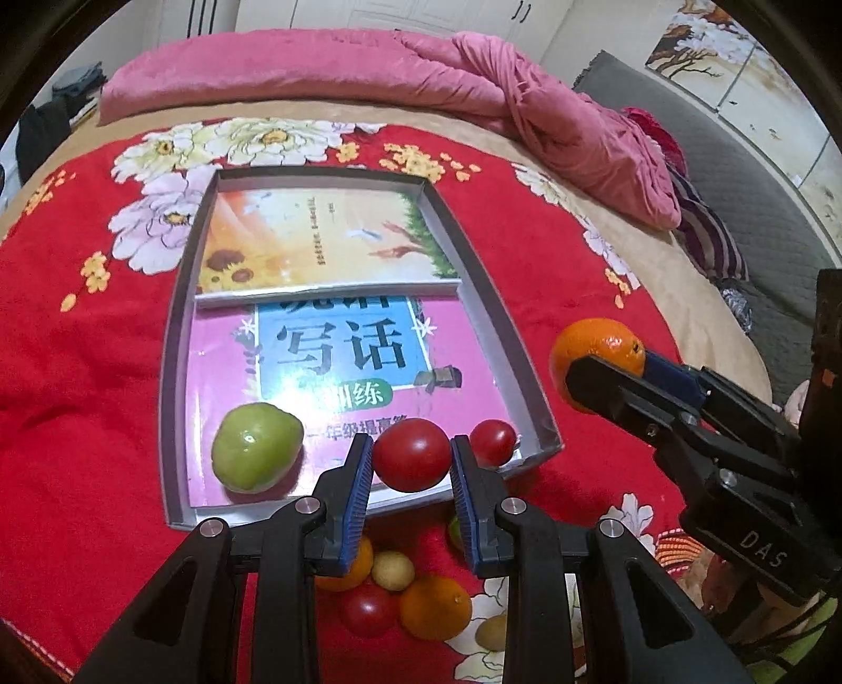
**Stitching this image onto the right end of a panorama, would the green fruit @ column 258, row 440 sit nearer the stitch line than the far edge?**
Yes.

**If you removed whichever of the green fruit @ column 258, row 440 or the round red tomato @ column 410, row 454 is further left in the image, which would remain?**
The round red tomato.

